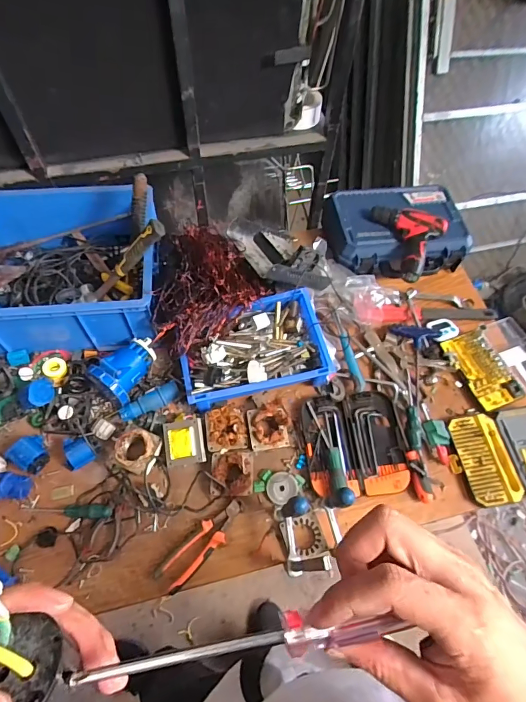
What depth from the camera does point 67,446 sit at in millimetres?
804

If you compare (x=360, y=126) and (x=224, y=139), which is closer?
(x=224, y=139)

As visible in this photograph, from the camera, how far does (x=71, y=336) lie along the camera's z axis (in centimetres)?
89.7

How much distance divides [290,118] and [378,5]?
1.078 metres

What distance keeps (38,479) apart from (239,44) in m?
1.034

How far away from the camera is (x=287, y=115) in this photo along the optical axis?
41.21 inches

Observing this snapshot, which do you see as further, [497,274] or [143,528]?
[497,274]

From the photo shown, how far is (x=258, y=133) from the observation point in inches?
42.48

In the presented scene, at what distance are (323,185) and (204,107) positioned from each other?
398mm

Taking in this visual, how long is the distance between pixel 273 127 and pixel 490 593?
1.129 metres

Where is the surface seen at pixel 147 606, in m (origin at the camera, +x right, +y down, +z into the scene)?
(-0.370, 0.819, 1.288)

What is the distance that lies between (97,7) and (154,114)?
0.723 feet

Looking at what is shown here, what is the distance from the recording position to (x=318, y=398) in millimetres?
892

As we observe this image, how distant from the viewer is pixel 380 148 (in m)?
1.879

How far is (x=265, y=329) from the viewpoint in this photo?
89.5 centimetres

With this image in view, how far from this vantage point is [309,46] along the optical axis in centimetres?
91.6

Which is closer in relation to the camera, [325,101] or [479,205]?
[325,101]

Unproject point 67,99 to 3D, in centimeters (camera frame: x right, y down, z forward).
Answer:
(-44.1, -56.7, 90.6)

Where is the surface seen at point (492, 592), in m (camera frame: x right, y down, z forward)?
(0.114, 0.120, 0.200)

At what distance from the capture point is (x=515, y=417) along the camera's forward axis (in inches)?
36.01

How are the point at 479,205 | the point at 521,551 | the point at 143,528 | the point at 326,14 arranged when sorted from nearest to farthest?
the point at 143,528
the point at 326,14
the point at 521,551
the point at 479,205

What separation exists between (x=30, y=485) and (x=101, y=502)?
0.143 meters

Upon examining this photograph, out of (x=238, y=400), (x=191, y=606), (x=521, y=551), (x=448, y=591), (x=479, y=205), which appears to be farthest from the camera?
(x=479, y=205)
